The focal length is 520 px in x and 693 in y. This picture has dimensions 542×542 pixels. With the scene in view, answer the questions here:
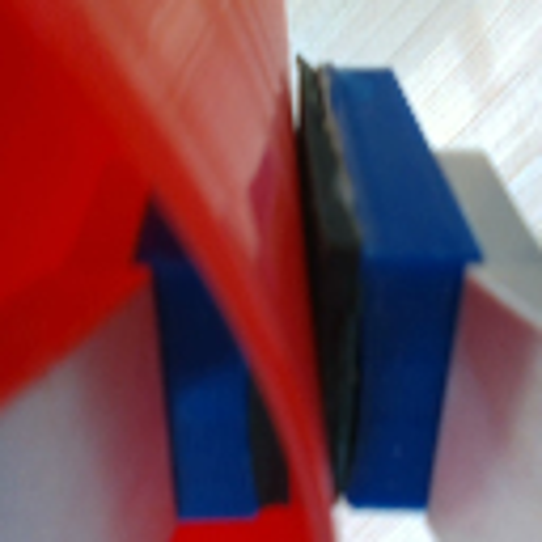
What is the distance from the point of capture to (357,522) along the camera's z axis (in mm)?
320

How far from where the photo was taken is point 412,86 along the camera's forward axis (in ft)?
0.83
